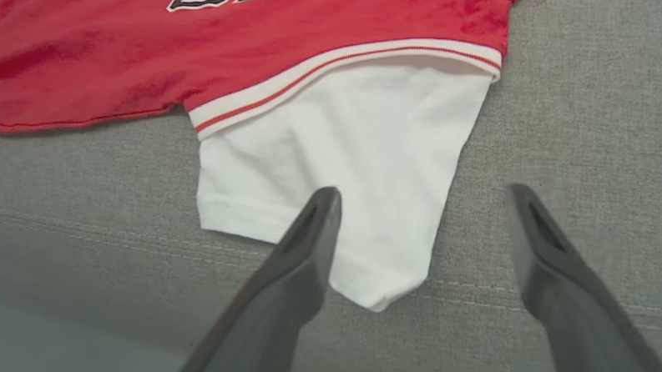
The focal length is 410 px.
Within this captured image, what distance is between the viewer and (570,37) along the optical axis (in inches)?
7.28

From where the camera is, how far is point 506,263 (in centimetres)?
16.6

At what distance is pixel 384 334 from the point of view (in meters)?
0.197

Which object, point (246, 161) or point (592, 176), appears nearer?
point (592, 176)

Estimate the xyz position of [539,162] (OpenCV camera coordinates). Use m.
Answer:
(0.090, -0.010, 0.167)

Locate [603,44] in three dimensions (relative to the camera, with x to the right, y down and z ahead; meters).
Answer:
(0.131, -0.069, 0.178)

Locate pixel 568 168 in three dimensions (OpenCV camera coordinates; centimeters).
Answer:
(10.1, -0.7, 16.2)

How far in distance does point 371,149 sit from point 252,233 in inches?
2.72

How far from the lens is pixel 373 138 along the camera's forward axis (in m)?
0.181

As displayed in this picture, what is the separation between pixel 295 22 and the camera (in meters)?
0.238

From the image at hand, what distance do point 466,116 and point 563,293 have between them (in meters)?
0.121

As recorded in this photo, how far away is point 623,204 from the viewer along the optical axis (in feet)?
0.492

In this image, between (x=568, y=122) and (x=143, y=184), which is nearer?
(x=568, y=122)

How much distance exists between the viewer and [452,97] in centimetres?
18.1

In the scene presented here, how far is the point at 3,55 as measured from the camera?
28.7cm

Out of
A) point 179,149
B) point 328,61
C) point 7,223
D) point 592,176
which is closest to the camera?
point 592,176

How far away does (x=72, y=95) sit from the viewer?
10.34 inches

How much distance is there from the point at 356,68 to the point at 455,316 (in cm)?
12.1

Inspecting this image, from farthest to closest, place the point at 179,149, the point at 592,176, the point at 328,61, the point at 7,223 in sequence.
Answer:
1. the point at 7,223
2. the point at 179,149
3. the point at 328,61
4. the point at 592,176

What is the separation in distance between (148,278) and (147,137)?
0.077 m

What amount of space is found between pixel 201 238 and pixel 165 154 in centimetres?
5.2

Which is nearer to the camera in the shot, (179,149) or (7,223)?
(179,149)

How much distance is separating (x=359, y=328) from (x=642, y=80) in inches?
6.93
